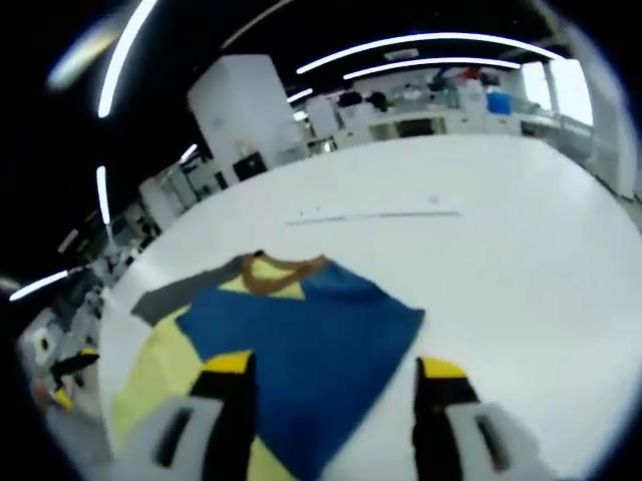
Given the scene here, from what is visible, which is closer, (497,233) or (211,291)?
(497,233)

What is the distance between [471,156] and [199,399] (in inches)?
23.52

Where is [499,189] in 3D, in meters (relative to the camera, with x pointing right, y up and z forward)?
(0.273, 0.112, 0.246)

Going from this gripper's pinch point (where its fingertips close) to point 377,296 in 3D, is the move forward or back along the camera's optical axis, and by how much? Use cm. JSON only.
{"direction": "forward", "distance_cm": 5.1}

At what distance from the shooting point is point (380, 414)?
0.106m

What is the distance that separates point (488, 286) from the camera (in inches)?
5.74

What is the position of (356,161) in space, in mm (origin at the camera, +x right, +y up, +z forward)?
(82, 304, 605)

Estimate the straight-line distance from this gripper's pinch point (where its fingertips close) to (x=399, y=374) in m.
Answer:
0.044

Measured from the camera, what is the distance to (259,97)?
2.144m

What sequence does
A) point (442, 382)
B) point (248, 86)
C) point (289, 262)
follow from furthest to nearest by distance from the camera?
point (248, 86) → point (289, 262) → point (442, 382)

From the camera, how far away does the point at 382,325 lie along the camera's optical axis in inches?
6.08

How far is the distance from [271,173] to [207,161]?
8.708 ft

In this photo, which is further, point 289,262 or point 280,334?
point 289,262

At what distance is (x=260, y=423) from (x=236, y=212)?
2.067ft

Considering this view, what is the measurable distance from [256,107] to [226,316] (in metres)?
2.971

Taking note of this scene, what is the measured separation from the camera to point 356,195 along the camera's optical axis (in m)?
0.380

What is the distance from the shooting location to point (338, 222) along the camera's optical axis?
321 millimetres

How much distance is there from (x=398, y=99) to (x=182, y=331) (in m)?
6.282

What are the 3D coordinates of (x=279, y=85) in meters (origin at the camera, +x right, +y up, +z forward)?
(-0.798, 2.705, 2.373)

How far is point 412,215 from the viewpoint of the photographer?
26.9 centimetres

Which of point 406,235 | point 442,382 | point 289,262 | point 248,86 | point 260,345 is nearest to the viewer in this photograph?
point 442,382

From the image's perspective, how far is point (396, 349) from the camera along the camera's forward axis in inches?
5.26

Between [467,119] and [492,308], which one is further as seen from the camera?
[467,119]

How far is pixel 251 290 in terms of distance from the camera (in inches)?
9.81

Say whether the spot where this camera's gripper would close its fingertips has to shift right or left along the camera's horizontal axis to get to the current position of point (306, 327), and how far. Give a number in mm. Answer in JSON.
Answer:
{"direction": "left", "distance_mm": 33}

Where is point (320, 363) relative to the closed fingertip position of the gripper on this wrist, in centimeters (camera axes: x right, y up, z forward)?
(-1.9, -2.4, 1.7)

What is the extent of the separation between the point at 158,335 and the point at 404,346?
0.351 metres
